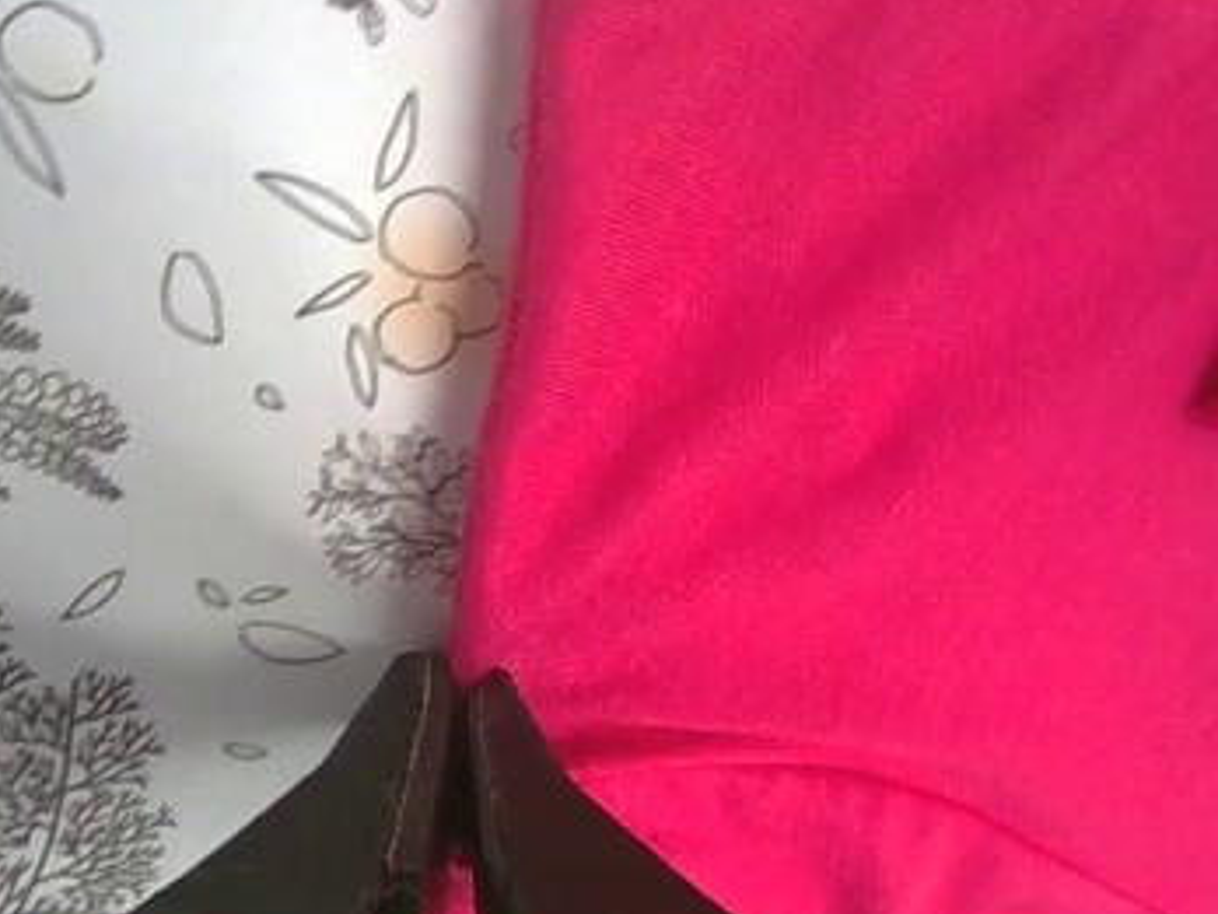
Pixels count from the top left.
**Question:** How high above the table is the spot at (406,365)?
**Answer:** 0mm

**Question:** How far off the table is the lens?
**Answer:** 122mm

